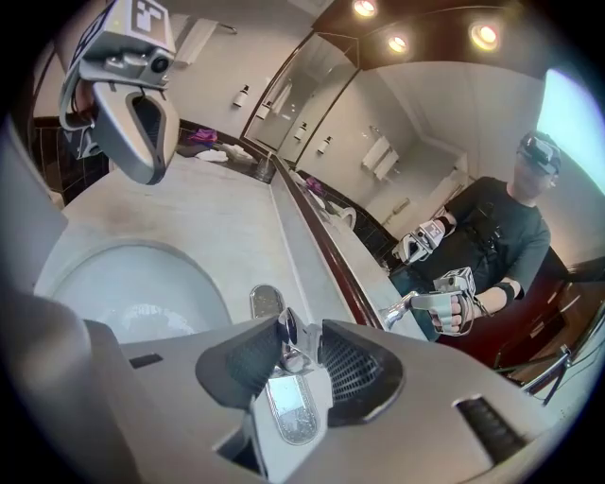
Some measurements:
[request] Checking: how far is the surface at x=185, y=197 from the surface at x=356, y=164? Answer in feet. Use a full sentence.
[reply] distance from the surface at x=185, y=197 to the surface at x=356, y=164 is roughly 5.0 ft
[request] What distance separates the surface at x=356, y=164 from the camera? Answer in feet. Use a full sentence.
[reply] The surface at x=356, y=164 has a depth from the camera of 4.4 ft.
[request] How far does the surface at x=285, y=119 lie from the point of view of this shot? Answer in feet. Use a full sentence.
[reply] The surface at x=285, y=119 appears at a camera distance of 3.2 ft.
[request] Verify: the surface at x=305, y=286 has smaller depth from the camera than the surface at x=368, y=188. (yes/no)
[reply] yes
